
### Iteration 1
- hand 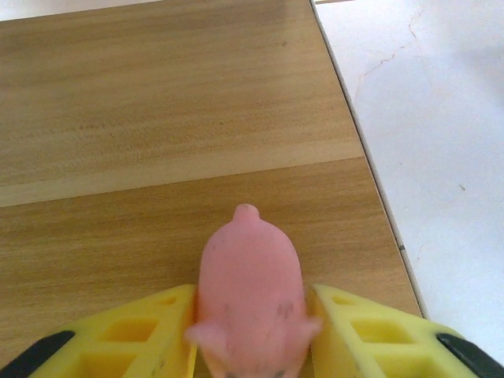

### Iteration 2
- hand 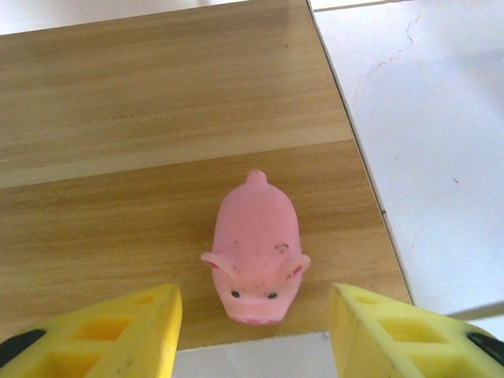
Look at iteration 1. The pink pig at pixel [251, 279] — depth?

7.7 centimeters

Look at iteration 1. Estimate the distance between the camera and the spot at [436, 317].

24.3 centimeters

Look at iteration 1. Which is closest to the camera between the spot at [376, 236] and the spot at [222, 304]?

the spot at [222, 304]

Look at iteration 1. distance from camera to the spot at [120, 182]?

12.3 centimeters

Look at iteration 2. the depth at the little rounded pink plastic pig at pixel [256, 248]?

10.0 centimeters

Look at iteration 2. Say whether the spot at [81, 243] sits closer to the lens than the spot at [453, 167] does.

yes

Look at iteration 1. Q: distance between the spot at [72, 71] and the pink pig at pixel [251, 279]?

14.2 centimeters

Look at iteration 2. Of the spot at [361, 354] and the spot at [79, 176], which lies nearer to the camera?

the spot at [361, 354]

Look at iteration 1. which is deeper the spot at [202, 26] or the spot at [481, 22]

the spot at [481, 22]

